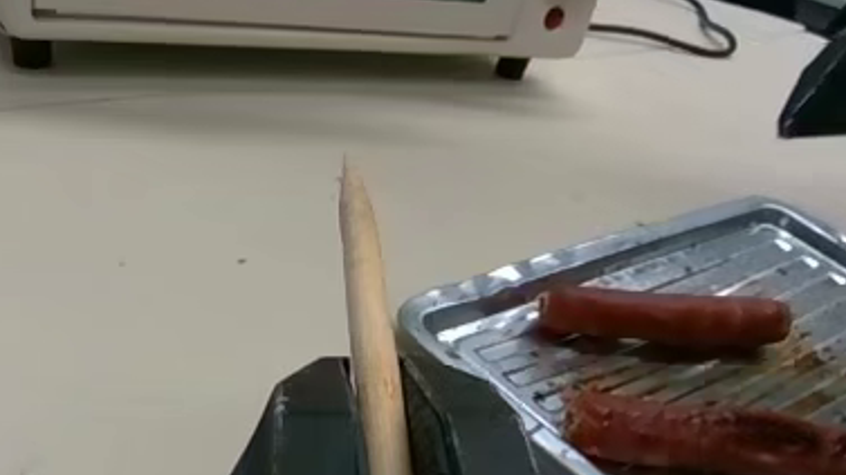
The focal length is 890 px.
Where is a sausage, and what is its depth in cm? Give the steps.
Pixel: (770, 446)
Edge pixels: (735, 474), (746, 408)
Apparent span = √((746 − 735)² + (474 − 408)²) = 67 px
Actual span ≈ 1.9 cm
Distance from the camera = focal length × actual span / apparent span = 890 × 1.9 / 67 = 25.2 cm
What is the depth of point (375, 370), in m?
0.09
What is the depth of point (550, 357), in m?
0.27
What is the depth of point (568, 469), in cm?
22.5
